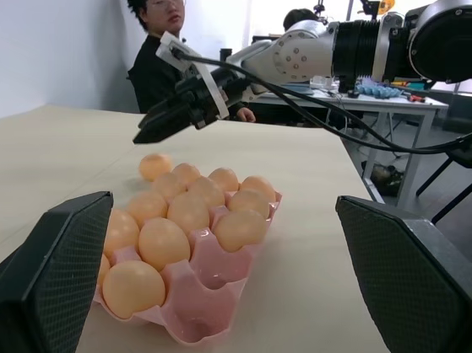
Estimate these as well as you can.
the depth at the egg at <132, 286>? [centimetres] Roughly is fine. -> 20 cm.
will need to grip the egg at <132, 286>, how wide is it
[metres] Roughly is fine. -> 0.04 m.
